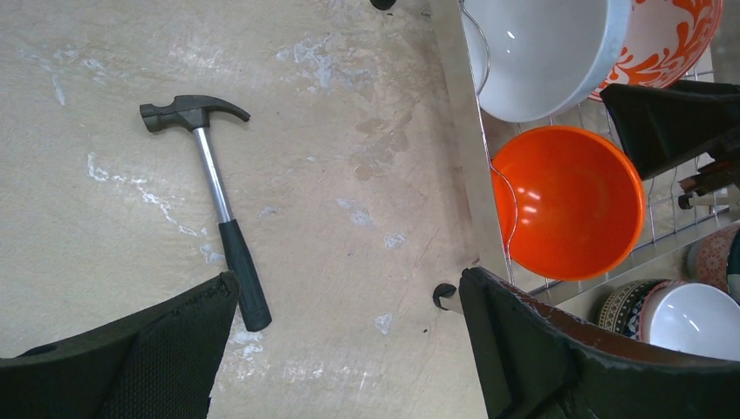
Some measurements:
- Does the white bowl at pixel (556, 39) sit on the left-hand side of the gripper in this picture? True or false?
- false
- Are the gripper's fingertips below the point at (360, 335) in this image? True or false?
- False.
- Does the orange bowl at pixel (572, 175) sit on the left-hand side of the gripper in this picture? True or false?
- false
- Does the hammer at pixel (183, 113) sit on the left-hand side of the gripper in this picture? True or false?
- true
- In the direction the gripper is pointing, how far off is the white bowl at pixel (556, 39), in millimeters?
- Along where the gripper points, the separation between its tips and the white bowl at pixel (556, 39) is 165 mm.
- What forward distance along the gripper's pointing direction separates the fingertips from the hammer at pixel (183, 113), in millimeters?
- The fingertips would draw even with the hammer at pixel (183, 113) after a forward move of 127 mm.
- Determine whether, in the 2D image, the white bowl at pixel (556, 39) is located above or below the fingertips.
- In the 2D image, the white bowl at pixel (556, 39) is above the fingertips.
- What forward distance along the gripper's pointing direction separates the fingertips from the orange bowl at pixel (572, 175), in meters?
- Along the tool axis, the orange bowl at pixel (572, 175) sits beyond the tool tip by 0.12 m.
